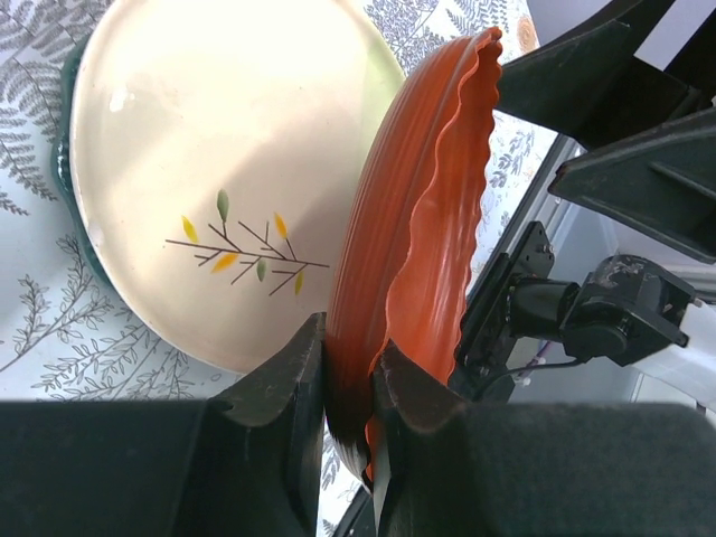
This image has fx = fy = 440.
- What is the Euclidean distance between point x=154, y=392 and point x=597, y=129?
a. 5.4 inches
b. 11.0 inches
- b
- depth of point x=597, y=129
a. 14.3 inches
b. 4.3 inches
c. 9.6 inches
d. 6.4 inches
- c
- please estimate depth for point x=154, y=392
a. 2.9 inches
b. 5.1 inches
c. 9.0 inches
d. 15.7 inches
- c
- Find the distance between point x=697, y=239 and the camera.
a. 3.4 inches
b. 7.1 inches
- b
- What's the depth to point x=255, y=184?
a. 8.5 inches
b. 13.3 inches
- a
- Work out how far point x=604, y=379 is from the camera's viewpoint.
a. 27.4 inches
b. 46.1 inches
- a
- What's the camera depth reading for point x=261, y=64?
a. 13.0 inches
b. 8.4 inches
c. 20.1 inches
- b
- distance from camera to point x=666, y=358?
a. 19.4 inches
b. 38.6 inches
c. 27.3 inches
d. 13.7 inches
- d
